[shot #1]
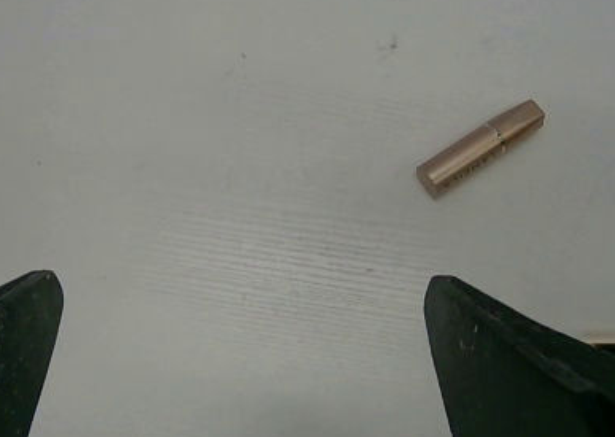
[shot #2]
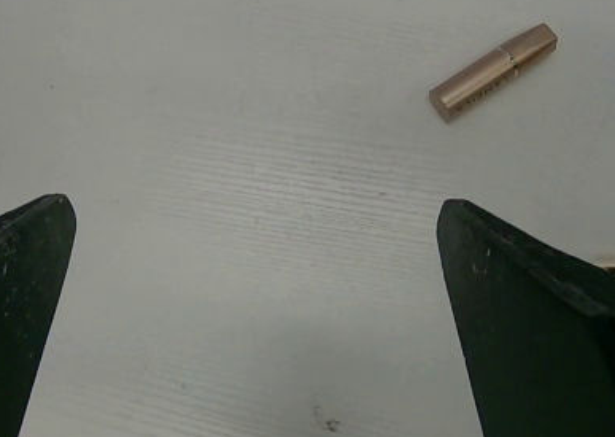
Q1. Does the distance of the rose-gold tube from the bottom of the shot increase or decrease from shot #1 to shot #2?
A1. increase

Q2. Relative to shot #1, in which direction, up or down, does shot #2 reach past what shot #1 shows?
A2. down

